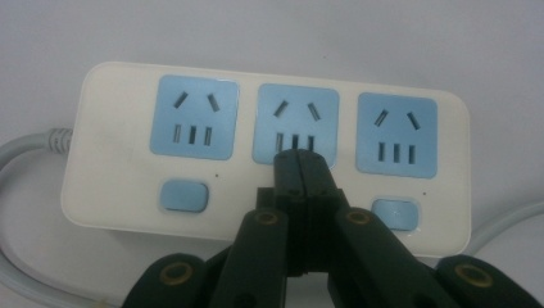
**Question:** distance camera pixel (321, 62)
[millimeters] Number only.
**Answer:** 155

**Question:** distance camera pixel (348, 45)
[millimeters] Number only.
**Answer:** 157

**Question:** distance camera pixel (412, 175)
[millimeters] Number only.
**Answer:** 110

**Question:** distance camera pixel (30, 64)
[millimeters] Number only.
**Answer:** 151

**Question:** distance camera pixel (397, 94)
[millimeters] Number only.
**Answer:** 120

